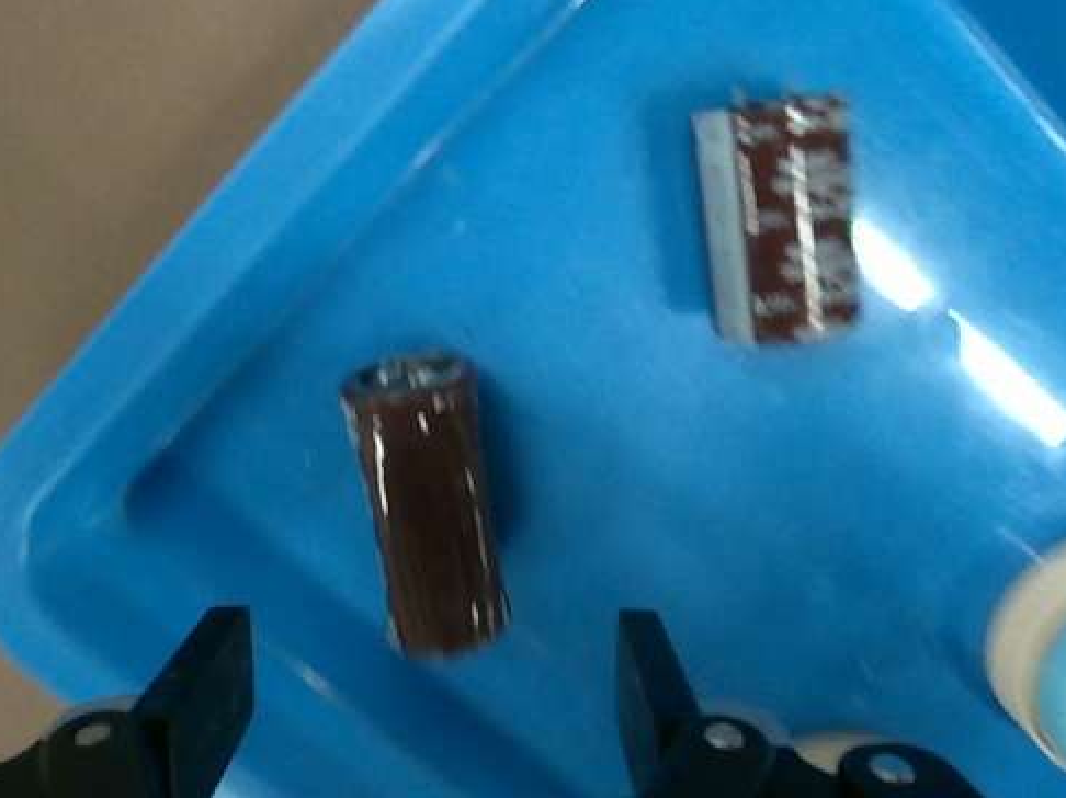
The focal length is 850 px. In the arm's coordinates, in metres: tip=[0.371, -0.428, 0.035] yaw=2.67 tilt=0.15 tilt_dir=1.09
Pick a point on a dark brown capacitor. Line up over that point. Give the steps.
Dark brown capacitor: at (413, 408)
Spot straight below the gripper: (436, 626)
Error right in the picture ≈ -0.003 m
Error up in the picture ≈ 0.048 m
Picture right, in the arm's axes = (cos(yaw), sin(yaw)) = (cos(2.67), sin(2.67)) = (-0.891, 0.454)
Picture up, in the arm's axes = (-sin(yaw), cos(yaw)) = (-0.454, -0.891)
Move = error right * picture right + error up * picture up = -0.003 * (-0.891, 0.454) + 0.048 * (-0.454, -0.891) = (-0.019, -0.044) m
New position = tip + move = (0.371, -0.428) + (-0.019, -0.044) = (0.352, -0.472) m
Length of the move = sqrt((-0.019)^2 + (-0.044)^2) = 0.048 m
Lined up before moving (within 0.02 m)? 0.048 >= 0.02, so no
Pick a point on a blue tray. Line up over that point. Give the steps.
Blue tray: at (474, 189)
Spot straight below the gripper: (436, 626)
Error right in the picture ≈ 0.010 m
Error up in the picture ≈ 0.090 m
Picture right, in the arm's axes = (cos(yaw), sin(yaw)) = (cos(2.67), sin(2.67)) = (-0.891, 0.454)
Picture up, in the arm's axes = (-sin(yaw), cos(yaw)) = (-0.454, -0.891)
Move = error right * picture right + error up * picture up = 0.010 * (-0.891, 0.454) + 0.090 * (-0.454, -0.891) = (-0.050, -0.076) m
New position = tip + move = (0.371, -0.428) + (-0.050, -0.076) = (0.321, -0.504) m
Length of the move = sqrt((-0.050)^2 + (-0.076)^2) = 0.091 m
Lined up before moving (within 0.02 m)? 0.091 >= 0.02, so no
